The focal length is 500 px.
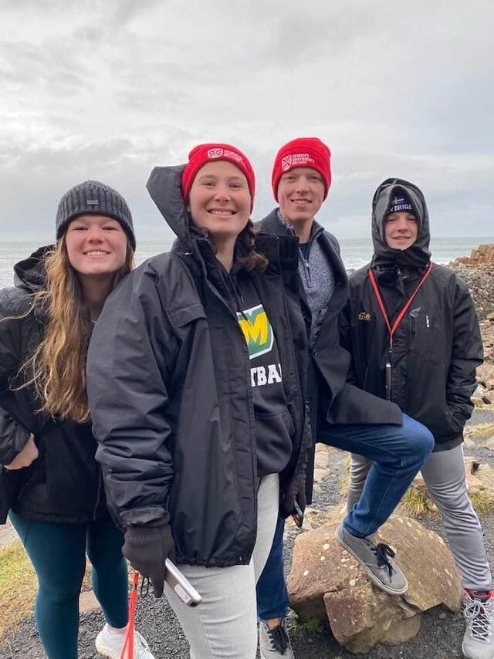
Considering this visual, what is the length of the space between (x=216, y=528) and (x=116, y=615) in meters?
1.94

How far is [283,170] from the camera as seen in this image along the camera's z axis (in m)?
3.32

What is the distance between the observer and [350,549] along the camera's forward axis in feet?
12.8

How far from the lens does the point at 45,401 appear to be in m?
2.65

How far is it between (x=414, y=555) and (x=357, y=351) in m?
1.85

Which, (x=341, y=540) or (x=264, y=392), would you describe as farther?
(x=341, y=540)

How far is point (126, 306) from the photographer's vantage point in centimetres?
226

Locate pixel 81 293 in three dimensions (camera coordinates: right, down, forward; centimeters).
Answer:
(-92, -20, 274)

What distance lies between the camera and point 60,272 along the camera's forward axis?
266cm

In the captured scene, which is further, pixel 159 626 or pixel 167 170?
pixel 159 626

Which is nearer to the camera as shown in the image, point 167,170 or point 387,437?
point 167,170

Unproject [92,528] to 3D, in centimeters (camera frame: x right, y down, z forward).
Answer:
(-98, 126, 314)

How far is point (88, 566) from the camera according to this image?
4.88m

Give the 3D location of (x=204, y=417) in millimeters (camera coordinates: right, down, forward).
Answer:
(-193, 397, 2227)

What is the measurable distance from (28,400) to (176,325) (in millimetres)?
1019

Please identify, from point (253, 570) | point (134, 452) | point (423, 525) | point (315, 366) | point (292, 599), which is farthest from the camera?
point (423, 525)

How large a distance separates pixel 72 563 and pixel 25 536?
0.32 m

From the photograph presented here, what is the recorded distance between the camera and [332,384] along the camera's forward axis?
320 centimetres

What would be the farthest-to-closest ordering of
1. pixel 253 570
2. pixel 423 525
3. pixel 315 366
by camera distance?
pixel 423 525 > pixel 315 366 > pixel 253 570

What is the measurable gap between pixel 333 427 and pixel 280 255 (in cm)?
129

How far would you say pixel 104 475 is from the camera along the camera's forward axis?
7.18 ft

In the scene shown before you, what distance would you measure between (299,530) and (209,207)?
427 centimetres

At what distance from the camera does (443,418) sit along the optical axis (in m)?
3.49
